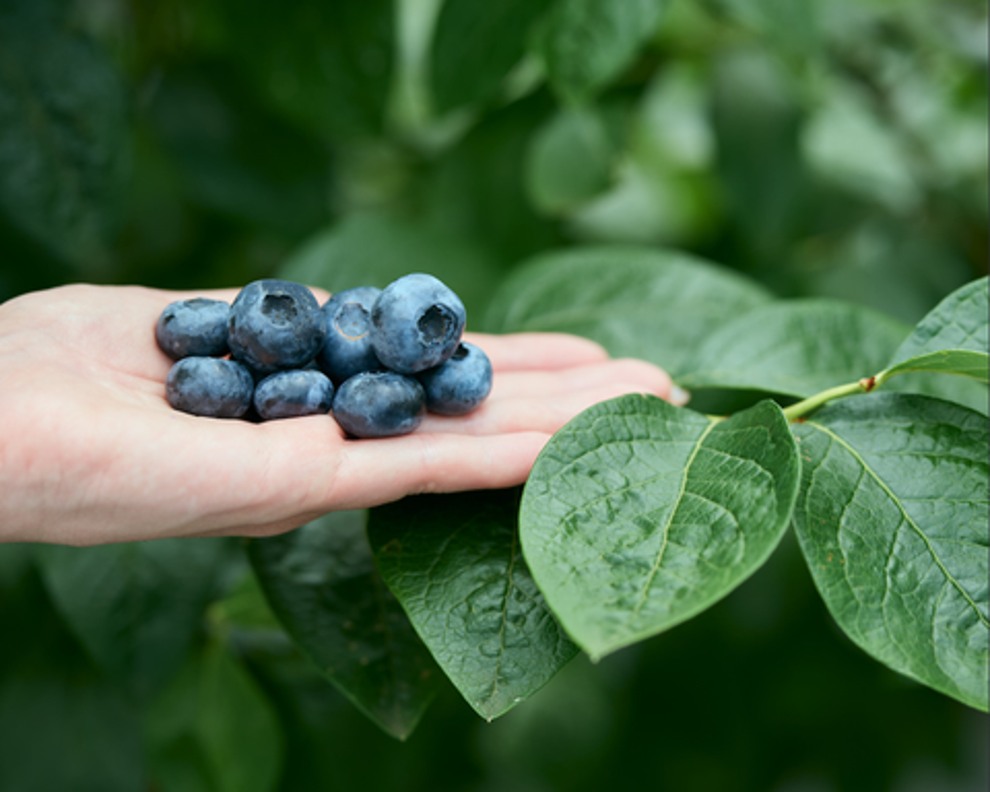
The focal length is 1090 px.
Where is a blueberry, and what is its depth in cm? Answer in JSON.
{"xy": [417, 324], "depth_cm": 18.3}
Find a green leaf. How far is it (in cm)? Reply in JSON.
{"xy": [625, 300], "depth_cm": 24.1}
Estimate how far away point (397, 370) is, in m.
0.187
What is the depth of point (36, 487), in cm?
16.3
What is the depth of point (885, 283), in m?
0.327
